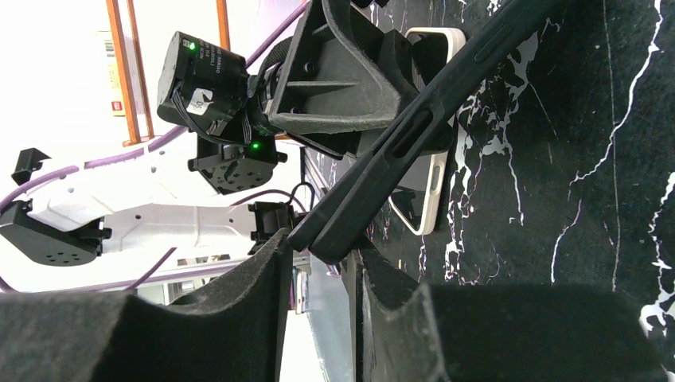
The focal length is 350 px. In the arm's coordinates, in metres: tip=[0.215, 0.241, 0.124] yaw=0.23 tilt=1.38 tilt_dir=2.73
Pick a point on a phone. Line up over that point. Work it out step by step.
Phone: pixel (415, 195)
Spot straight below the gripper: (533, 215)
Error right in the image ≈ -0.106 m
Error up in the image ≈ -0.015 m (measured parallel to the ground, though from here the point appears above the landing spot)
Image right, in the arm's axes = (cos(yaw), sin(yaw)) = (cos(0.23), sin(0.23)) = (0.974, 0.228)
Image up, in the arm's axes = (-sin(yaw), cos(yaw)) = (-0.228, 0.974)
Move = error right × image right + error up × image up = -0.106 × (0.974, 0.228) + (-0.015) × (-0.228, 0.974) = (-0.100, -0.039) m
Target = tip + move = (0.215, 0.241) + (-0.100, -0.039) = (0.115, 0.202) m
Distance to move = √((-0.100)² + (-0.039)²) = 0.107 m
Lined up already (within 0.02 m)? 0.107 ≥ 0.02, so no
